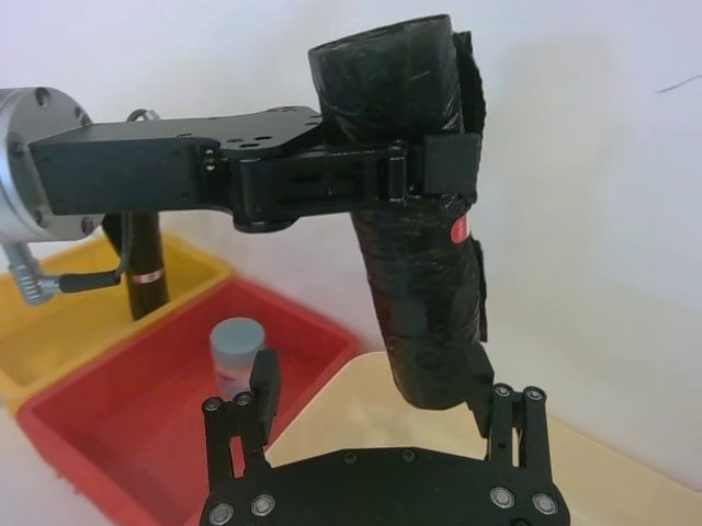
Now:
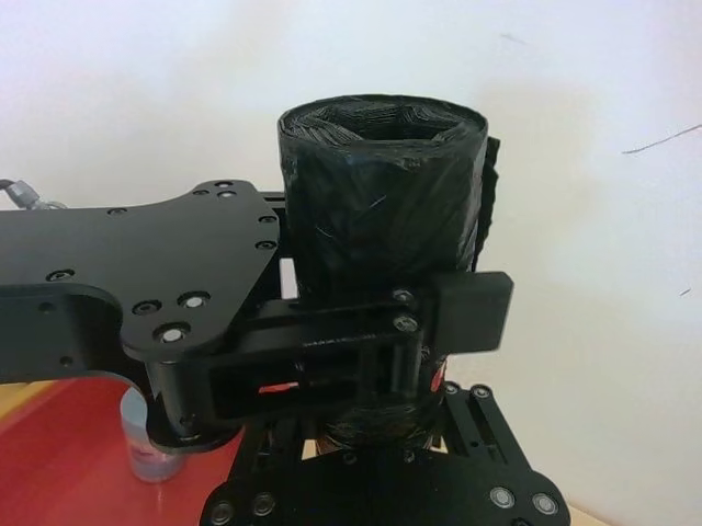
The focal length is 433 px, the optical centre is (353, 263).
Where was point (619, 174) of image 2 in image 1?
[652, 114]
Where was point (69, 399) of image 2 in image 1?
[171, 335]
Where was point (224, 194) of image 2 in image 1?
[287, 111]
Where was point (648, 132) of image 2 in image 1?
[680, 69]
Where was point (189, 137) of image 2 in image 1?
hidden
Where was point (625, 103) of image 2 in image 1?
[655, 44]
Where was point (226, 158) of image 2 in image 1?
hidden
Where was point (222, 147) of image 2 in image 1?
hidden
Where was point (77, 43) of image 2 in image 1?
[184, 40]
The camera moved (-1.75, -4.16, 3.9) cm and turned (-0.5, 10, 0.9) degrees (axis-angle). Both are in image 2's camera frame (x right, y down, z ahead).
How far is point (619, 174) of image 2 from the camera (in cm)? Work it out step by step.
Same point in image 1: (652, 114)
Lens distortion: small
With the camera's turn undone = (652, 114) rotated by (0.5, -10, -0.9) degrees = (550, 120)
Disparity in x = 550 - 619 = -69 px
Pixels from centre = 550 - 353 = 197 px
Depth = (focal length * move right - pixels from centre * move ahead) / disparity = (433 * (-1.75) - 197 * 3.9) / (-69) = (-757.75 - 768.3) / (-69) = -1526.05 / (-69) = 22.1 cm
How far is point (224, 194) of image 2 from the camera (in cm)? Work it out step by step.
Same point in image 1: (287, 111)
Lens distortion: small
With the camera's turn undone = (287, 111) rotated by (0.5, -10, -0.9) degrees = (204, 102)
Disparity in y = 102 - 194 = -92 px
Pixels from centre = 102 - 263 = -161 px
Depth = (focal length * move down - pixels from centre * move ahead) / disparity = (433 * (-4.16) - (-161) * 3.9) / (-92) = (-1801.28 - (-627.9)) / (-92) = -1173.38 / (-92) = 12.8 cm
